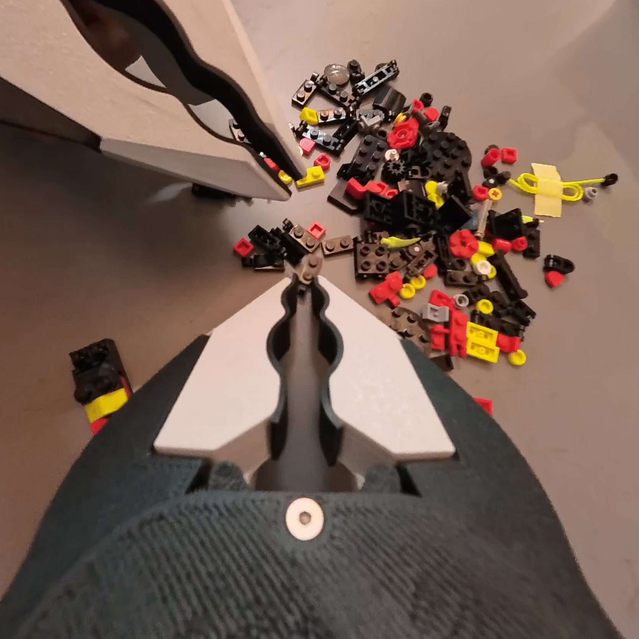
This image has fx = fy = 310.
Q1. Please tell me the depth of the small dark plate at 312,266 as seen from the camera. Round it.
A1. Roughly 16 centimeters from the viewpoint.

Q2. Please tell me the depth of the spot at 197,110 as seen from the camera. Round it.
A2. Roughly 17 centimeters from the viewpoint.

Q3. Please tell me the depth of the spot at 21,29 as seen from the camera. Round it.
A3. Roughly 7 centimeters from the viewpoint.

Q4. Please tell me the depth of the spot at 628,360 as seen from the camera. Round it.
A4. Roughly 17 centimeters from the viewpoint.

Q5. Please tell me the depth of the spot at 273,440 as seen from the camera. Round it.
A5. Roughly 7 centimeters from the viewpoint.

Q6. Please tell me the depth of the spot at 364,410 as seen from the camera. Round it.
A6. Roughly 7 centimeters from the viewpoint.

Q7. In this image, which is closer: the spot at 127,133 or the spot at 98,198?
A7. That's the spot at 127,133.

